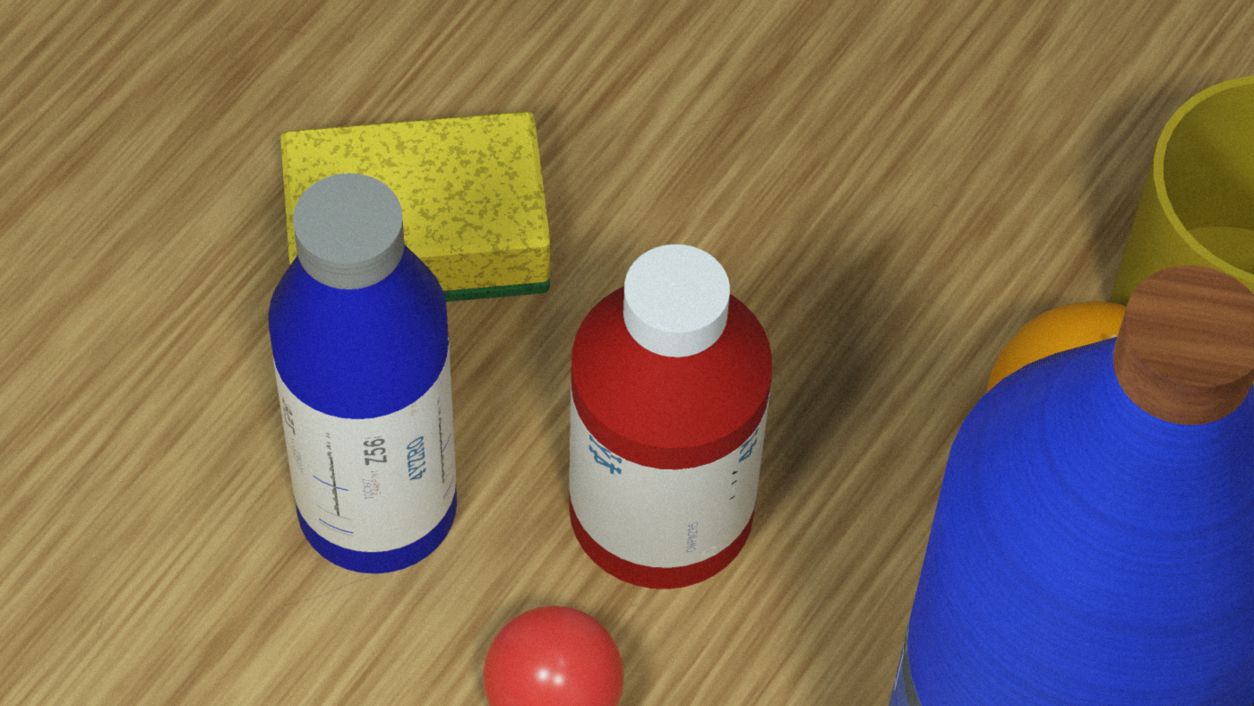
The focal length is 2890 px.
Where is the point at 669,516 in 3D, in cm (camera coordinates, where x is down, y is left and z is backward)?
(5.0, -1.3, -87.7)

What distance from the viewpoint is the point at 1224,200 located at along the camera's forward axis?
0.979 metres

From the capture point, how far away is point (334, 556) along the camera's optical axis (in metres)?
0.915

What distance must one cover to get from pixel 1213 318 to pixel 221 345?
1.441ft

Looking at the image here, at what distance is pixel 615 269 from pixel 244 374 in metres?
0.130

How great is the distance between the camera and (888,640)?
2.988 ft

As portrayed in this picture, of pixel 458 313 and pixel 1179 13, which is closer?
pixel 458 313

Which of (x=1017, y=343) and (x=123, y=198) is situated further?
(x=123, y=198)

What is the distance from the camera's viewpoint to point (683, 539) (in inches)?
35.07

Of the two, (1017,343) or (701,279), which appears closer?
(701,279)

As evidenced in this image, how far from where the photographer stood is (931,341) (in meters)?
0.969

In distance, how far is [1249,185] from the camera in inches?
38.22

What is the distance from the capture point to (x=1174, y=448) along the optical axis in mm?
618

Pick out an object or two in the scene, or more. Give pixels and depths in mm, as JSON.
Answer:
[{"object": "sponge", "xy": [444, 193], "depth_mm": 959}]

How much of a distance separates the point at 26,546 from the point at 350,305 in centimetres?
17.9

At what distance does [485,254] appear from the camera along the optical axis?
0.951 m

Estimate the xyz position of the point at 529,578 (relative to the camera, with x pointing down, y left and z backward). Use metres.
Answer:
(0.072, 0.031, -0.919)

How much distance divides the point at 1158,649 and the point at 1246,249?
369mm
